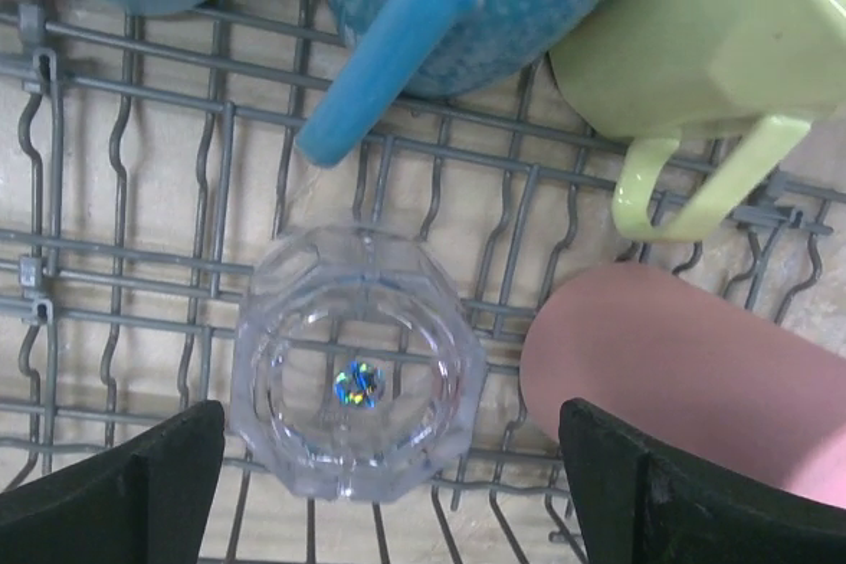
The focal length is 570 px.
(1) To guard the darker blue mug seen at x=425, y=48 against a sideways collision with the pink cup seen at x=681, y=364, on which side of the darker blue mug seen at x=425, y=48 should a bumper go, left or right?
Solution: Right
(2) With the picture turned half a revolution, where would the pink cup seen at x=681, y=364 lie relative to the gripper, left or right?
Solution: Left
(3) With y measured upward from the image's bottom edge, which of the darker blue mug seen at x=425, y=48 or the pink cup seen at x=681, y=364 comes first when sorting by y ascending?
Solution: The pink cup
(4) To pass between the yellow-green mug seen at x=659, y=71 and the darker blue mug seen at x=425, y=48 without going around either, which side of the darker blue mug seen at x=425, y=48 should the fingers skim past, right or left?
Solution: Right
